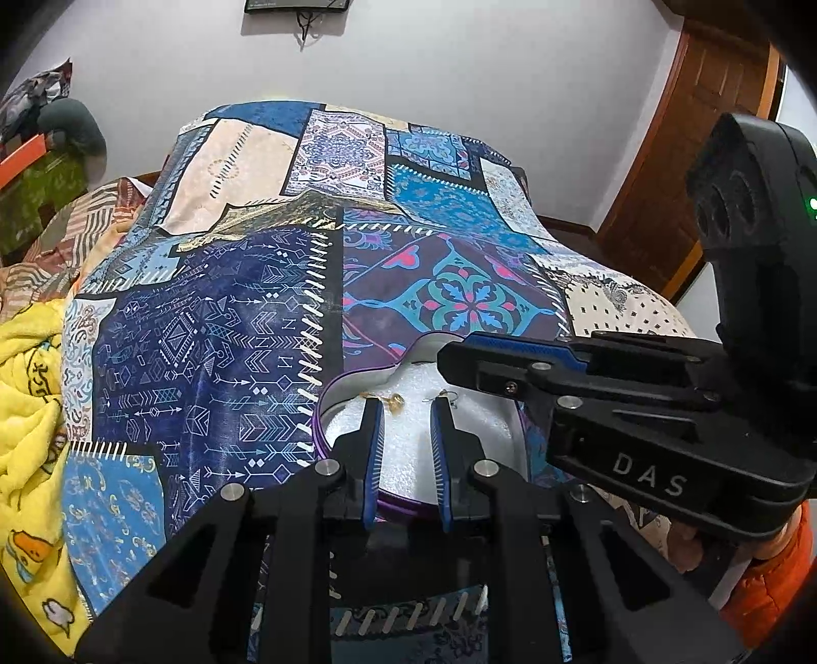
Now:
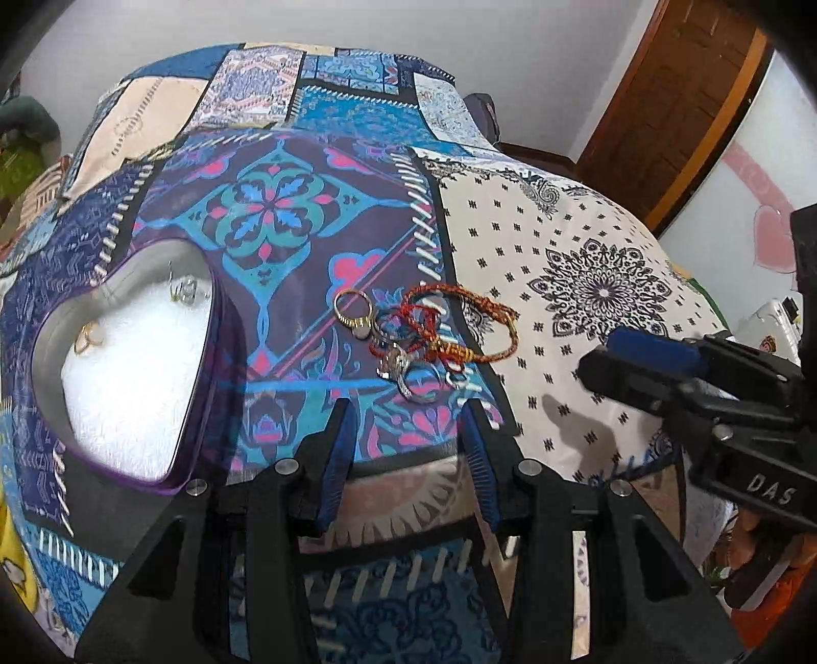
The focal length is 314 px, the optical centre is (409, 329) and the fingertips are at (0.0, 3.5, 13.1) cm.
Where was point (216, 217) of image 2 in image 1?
[430, 308]
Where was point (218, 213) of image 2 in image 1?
[431, 305]
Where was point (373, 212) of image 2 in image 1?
[538, 318]
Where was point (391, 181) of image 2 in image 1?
[539, 291]
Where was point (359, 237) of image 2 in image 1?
[533, 337]
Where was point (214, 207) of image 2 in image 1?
[425, 299]
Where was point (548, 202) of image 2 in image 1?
[619, 302]
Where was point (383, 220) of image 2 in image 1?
[544, 325]
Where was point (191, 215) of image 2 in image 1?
[405, 302]
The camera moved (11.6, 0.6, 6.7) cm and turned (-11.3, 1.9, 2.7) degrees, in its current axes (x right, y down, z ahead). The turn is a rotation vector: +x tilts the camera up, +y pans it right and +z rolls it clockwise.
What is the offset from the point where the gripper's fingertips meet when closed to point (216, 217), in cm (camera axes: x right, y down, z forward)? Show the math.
Same point in image 1: (430, 308)
Lens distortion: too large to triangulate
Depth ≈ 14.5 cm
Right of the camera ≈ -10.9 cm
Down from the camera ≈ -6.3 cm
Offset = (right, down, depth) - fingertips = (-10.9, -6.3, 14.5) - (0.0, 3.5, 13.1) = (-10.9, -9.8, 1.4) cm
Between the fingers? no
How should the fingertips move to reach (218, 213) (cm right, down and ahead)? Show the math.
Same point in image 1: (431, 305)
Lens distortion: too large to triangulate
Depth ≈ 14.7 cm
Right of the camera ≈ -11.0 cm
Down from the camera ≈ -6.7 cm
Offset = (right, down, depth) - fingertips = (-11.0, -6.7, 14.7) - (0.0, 3.5, 13.1) = (-11.0, -10.2, 1.6) cm
Between the fingers? no
